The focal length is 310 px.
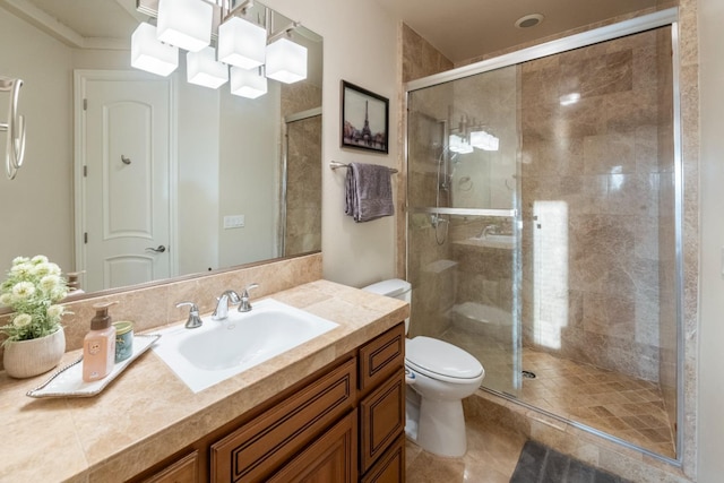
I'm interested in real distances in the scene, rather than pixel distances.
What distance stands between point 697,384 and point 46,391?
216cm

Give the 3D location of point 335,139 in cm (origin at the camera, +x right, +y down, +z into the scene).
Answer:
(-15, -56, 171)

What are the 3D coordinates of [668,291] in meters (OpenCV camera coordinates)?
(1.70, 0.28, 1.75)

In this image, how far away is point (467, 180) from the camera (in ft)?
7.48

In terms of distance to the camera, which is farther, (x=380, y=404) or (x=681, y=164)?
(x=681, y=164)

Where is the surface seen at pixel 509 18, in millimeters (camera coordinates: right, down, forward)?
(990, -1495, 2104)

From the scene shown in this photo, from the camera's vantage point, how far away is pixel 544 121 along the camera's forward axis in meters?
2.43

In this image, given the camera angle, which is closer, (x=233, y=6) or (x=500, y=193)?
(x=233, y=6)

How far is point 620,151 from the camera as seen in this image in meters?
2.18

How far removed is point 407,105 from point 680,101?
1.41m

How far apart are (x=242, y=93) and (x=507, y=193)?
1676 mm

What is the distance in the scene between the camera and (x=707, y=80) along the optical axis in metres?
1.20

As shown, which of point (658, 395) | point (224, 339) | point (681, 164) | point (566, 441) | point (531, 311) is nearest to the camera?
point (224, 339)

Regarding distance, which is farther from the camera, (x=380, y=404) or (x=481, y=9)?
(x=481, y=9)

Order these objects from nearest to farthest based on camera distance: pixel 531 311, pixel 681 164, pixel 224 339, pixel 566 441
pixel 224 339 → pixel 681 164 → pixel 566 441 → pixel 531 311

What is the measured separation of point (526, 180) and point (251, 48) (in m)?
2.18

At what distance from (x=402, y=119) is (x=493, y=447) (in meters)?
2.08

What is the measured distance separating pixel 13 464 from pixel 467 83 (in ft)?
8.04

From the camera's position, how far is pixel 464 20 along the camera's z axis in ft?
7.00

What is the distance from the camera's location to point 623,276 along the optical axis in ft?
7.24

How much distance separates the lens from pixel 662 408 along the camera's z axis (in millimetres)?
1844

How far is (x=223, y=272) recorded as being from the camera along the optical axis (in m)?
1.25

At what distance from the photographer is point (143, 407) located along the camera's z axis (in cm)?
63
